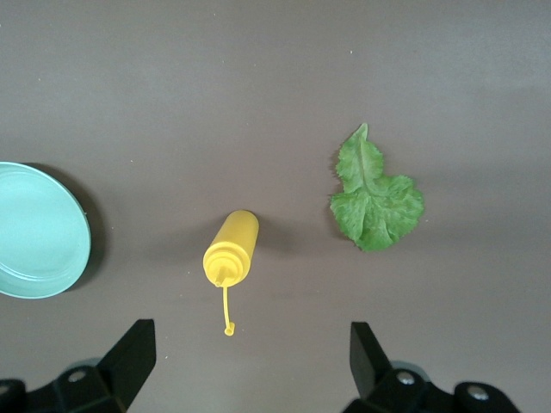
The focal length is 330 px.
The surface at <215, 142> lies at roughly 44.2 cm from the camera.
The distance between the camera and the surface at <184, 149> comes out to 44.5 cm.
From the camera's viewpoint, the farther of the surface at <244, 288> and the surface at <436, 101> is the surface at <244, 288>.
Looking at the surface at <200, 249> and the surface at <422, 43>, what sits nearer the lens is the surface at <422, 43>.
Looking through the camera, the surface at <58, 64> is about 42.0 cm away.
The straight-line distance between the surface at <436, 101> and the surface at <422, 43> is 7.3 cm.
